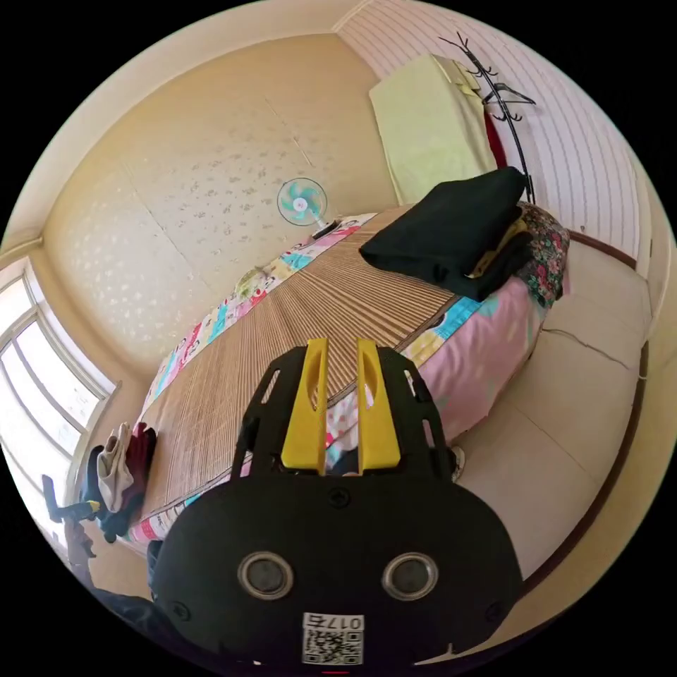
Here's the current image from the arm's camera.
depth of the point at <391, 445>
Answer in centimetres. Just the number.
6.4
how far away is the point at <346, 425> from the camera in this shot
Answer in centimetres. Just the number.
31.3
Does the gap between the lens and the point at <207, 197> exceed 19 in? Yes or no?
Yes
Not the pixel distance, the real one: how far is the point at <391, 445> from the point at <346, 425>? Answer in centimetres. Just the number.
26.7
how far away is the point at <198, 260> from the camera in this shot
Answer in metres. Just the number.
1.458
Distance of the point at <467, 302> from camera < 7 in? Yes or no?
No
